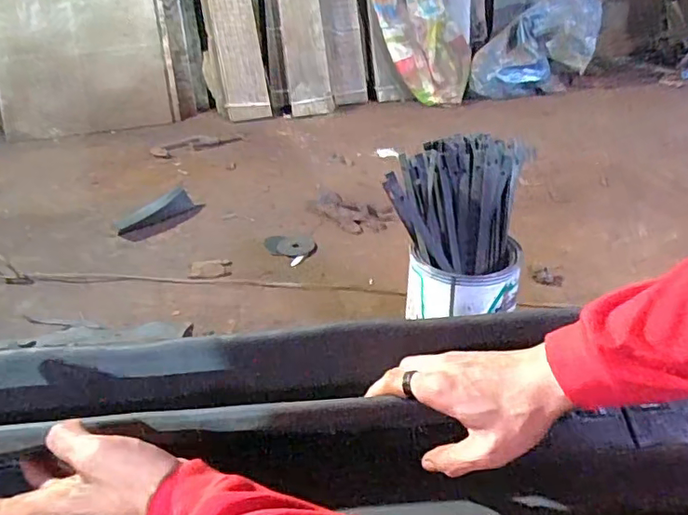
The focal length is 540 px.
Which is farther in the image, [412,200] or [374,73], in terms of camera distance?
[374,73]

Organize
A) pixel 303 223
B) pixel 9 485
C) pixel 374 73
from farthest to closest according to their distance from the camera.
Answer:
1. pixel 374 73
2. pixel 303 223
3. pixel 9 485

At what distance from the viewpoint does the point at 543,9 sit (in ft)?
6.802

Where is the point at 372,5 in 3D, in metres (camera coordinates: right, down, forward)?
(0.112, -0.991, 2.127)

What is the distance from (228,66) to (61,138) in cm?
66.5

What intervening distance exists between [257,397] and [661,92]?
2.235 metres

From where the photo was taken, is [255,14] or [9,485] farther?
[255,14]

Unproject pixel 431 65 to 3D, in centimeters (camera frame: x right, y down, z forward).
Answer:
(33.1, -72.9, 206.5)

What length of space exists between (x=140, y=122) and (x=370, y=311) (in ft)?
4.639

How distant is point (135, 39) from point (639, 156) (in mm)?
1721

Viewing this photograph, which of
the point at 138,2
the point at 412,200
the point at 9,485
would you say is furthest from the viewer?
the point at 138,2

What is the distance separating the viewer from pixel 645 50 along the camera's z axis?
96.34 inches

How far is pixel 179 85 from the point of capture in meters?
2.087

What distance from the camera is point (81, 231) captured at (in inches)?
52.99

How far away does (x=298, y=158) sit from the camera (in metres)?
1.636

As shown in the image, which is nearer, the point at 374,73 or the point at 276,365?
the point at 276,365

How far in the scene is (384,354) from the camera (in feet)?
1.566

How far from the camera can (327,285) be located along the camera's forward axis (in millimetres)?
1097

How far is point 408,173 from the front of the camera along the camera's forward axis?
813 mm

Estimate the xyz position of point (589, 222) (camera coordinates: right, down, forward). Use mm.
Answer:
(575, -82, 1285)

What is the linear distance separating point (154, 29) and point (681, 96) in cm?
197.9

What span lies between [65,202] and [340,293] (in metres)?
0.847

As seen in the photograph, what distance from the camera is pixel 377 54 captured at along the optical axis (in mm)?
2192
